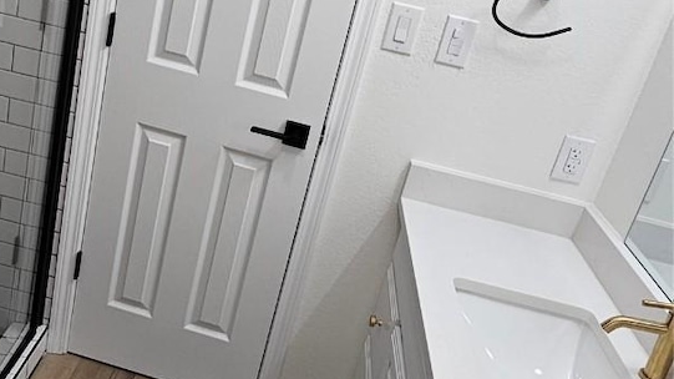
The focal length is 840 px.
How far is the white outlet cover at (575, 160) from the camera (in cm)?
219.3
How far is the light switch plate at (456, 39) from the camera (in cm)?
214.3
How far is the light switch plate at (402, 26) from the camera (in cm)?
215.2
